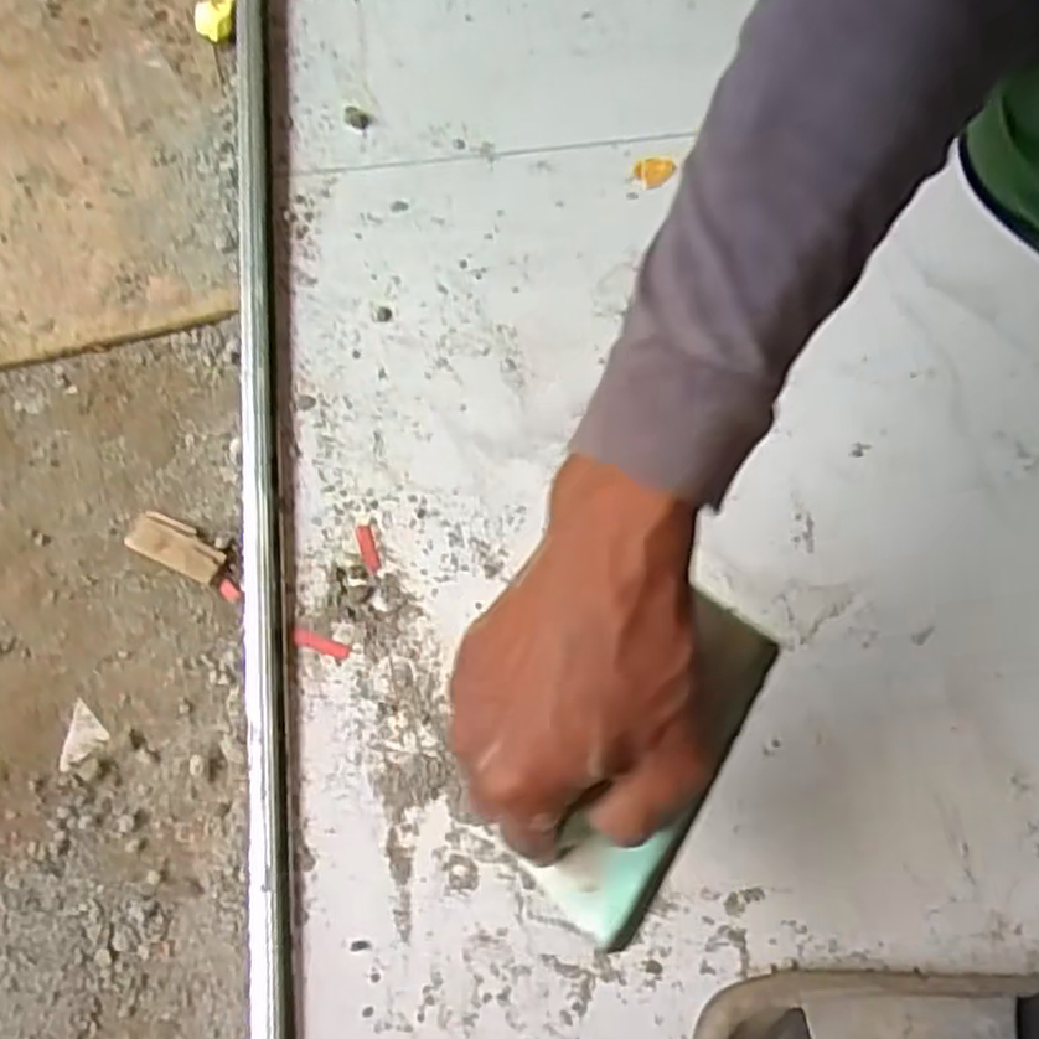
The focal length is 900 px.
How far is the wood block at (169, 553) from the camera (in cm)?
63.7
